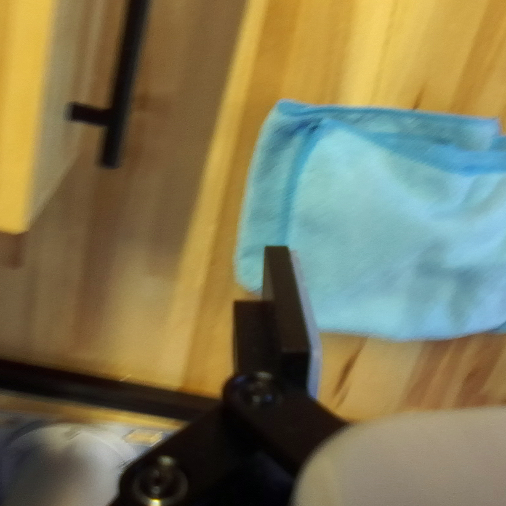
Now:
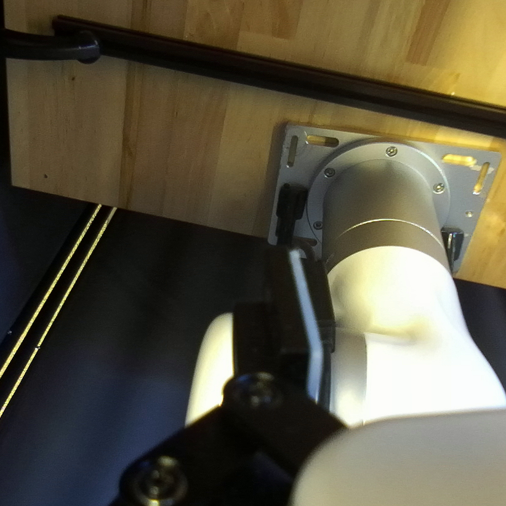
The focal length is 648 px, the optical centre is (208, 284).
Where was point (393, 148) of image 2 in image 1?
[72, 431]
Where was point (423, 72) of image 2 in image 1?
[92, 358]
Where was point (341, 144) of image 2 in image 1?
[23, 425]
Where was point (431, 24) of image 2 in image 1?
[90, 319]
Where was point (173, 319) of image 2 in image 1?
out of view
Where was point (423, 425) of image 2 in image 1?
on the gripper
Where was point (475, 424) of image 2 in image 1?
on the gripper
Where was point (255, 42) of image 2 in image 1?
out of view
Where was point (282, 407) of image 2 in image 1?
on the gripper
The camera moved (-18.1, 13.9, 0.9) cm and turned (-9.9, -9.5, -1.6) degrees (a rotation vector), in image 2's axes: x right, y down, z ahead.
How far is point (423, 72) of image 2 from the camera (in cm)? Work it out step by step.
In image 1: (92, 358)
Lens distortion: small
Corrected for the turn = (92, 358) rotated by (9.9, 9.5, 1.6) degrees = (201, 243)
Disparity in x = 201 − 423 = -222 px
Pixels from centre = 201 − 208 = -7 px
Depth = (focal length × move right − pixels from centre × move ahead) / disparity = (648 × (-18.1) − (-7) × 0.9) / (-222) = (-11728.8 − (-6.3)) / (-222) = -11722.5 / (-222) = 52.8 cm
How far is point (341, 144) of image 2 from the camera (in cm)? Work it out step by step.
In image 1: (23, 425)
Lens distortion: small
Corrected for the turn = (23, 425) rotated by (9.9, 9.5, 1.6) degrees = (136, 305)
Disparity in x = 136 − 341 = -205 px
Pixels from centre = 136 − 208 = -72 px
Depth = (focal length × move right − pixels from centre × move ahead) / disparity = (648 × (-18.1) − (-72) × 0.9) / (-205) = (-11728.8 − (-64.8)) / (-205) = -11664 / (-205) = 56.9 cm
